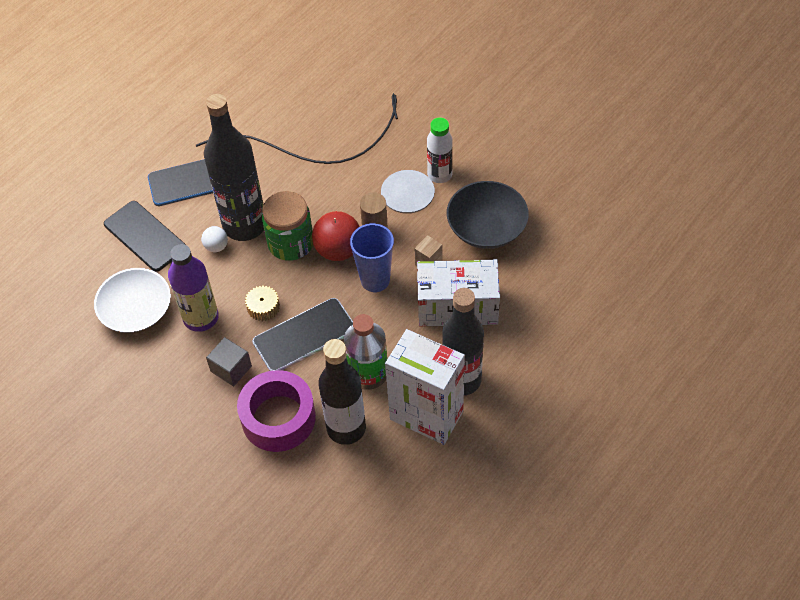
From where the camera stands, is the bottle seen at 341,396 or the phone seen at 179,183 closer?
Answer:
bottle
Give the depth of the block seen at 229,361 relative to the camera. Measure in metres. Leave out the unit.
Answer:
1.85
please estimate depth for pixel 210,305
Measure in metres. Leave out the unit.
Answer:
1.90
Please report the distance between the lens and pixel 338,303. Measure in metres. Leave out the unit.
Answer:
1.95
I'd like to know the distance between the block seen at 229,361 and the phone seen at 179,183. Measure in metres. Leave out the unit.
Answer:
0.40
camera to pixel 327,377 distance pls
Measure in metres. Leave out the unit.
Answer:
1.69
